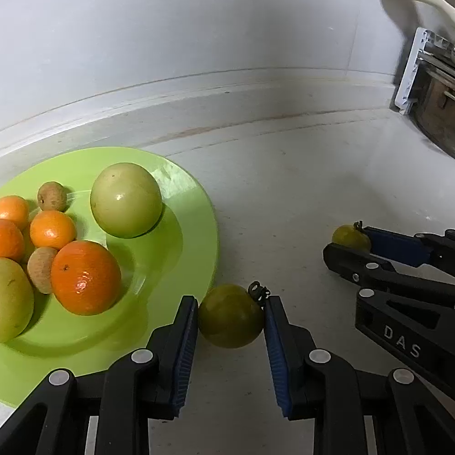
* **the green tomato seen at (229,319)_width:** 2.5 cm
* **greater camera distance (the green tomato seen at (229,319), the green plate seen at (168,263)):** The green plate
